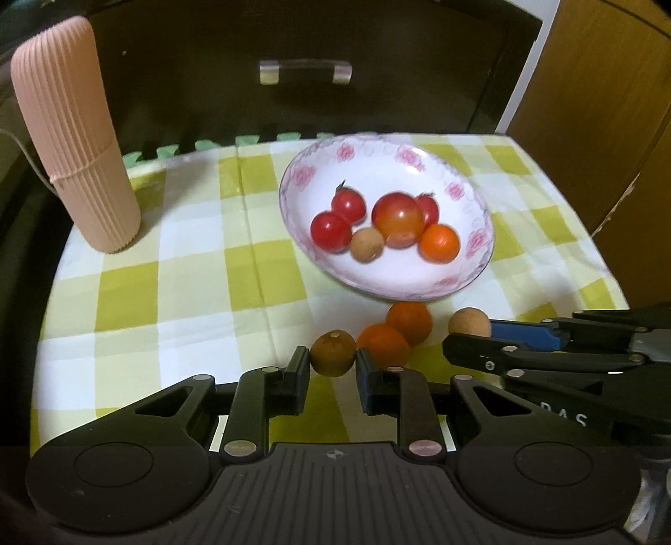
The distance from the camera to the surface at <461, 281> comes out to 8.4 inches.
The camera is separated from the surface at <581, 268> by 10.9 inches.
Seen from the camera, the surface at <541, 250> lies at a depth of 11.1 inches.
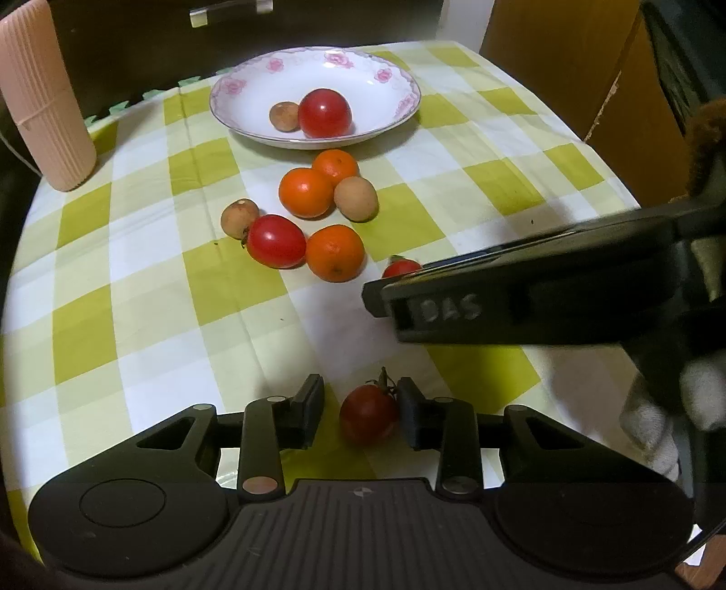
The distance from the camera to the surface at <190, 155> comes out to 9.3 inches.
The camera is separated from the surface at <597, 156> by 11.3 inches.
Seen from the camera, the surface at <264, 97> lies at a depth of 10.4 inches.
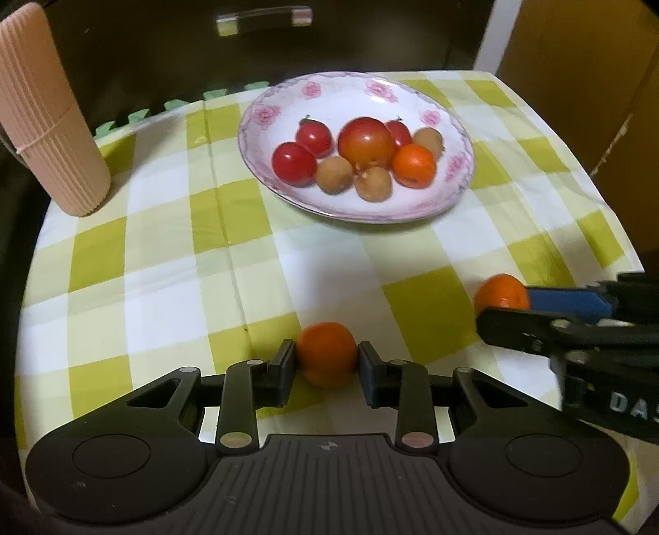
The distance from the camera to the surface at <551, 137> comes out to 10.8 inches.
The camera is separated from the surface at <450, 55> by 11.4 inches.
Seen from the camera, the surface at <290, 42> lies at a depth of 9.8 inches.
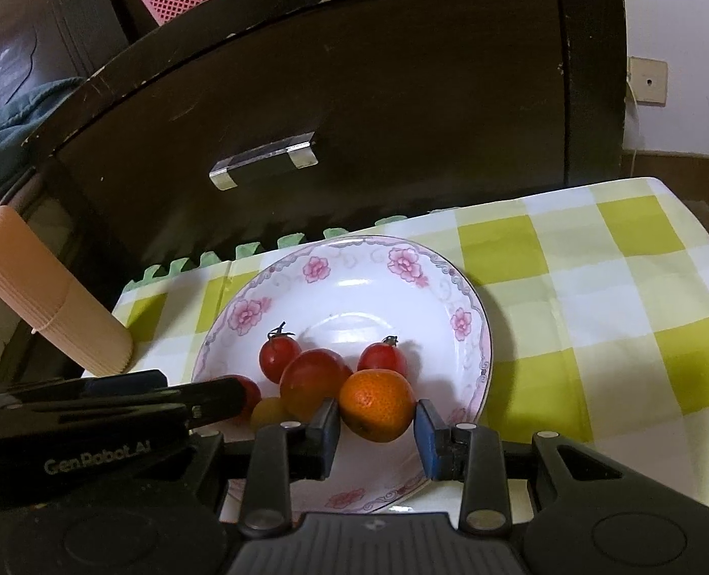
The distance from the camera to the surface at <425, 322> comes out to 8.7 inches.
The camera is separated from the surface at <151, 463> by 2.7 inches.
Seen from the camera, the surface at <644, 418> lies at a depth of 5.7 inches.
